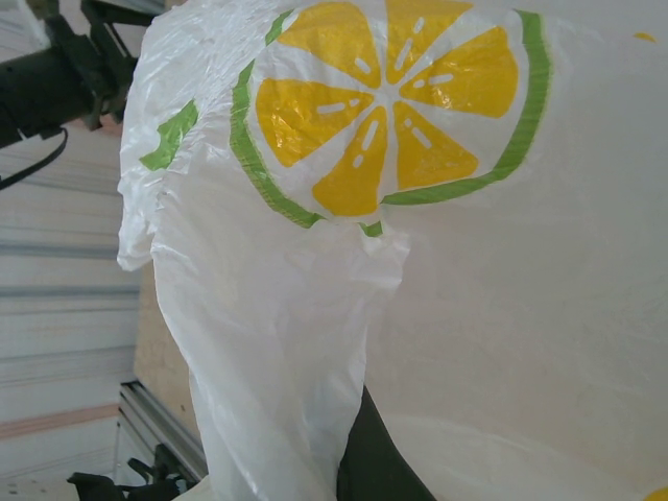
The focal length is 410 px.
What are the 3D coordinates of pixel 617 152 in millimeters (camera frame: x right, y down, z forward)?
(141, -47, 201)

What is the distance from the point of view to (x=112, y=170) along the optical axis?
730 millimetres

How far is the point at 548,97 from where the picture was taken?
0.21m

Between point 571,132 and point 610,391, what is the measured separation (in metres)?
0.13

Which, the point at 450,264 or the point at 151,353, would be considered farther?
the point at 151,353

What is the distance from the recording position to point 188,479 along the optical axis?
1.740ft

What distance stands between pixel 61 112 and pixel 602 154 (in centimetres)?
38.8

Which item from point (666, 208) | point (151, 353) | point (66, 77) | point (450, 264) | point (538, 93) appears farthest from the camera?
point (151, 353)

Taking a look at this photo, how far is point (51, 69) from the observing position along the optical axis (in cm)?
32.4

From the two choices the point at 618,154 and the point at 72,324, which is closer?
the point at 618,154

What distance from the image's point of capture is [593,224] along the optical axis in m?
0.21

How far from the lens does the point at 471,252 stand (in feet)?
0.82

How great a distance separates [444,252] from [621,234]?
0.312ft

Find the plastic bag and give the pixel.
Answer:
[313, 261]

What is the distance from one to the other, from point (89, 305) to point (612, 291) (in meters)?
0.78

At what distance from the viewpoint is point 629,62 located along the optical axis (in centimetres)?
19.9

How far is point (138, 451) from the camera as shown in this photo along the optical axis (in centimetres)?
68.8

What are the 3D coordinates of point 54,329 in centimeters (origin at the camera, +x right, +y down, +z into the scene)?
(-47.3, 13.9, 69.6)
